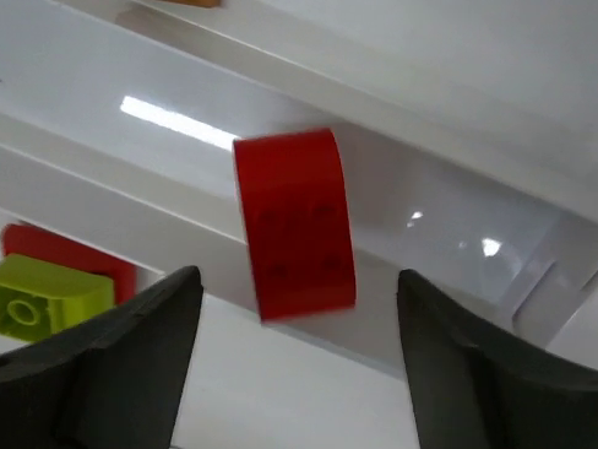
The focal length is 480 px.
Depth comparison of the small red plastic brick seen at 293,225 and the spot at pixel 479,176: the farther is the spot at pixel 479,176.
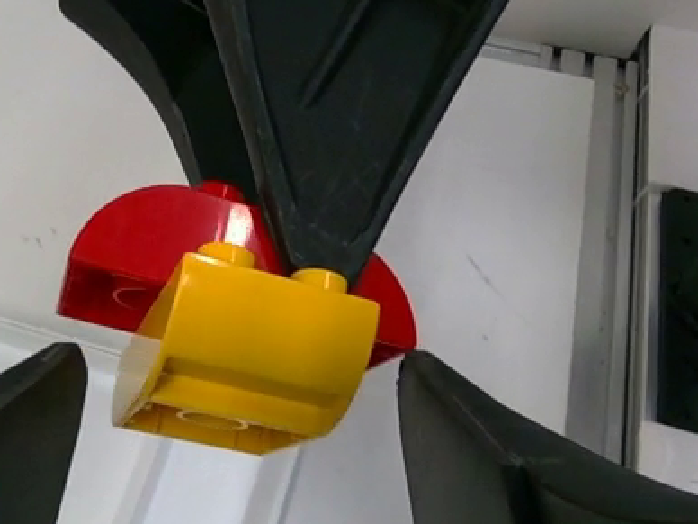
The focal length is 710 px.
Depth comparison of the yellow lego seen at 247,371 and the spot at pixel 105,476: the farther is the spot at pixel 105,476.
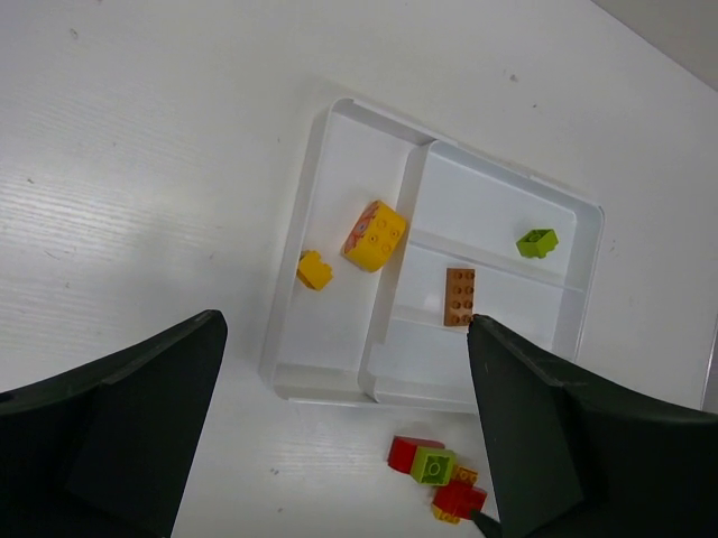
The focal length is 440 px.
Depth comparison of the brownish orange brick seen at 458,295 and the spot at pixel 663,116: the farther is the spot at pixel 663,116.
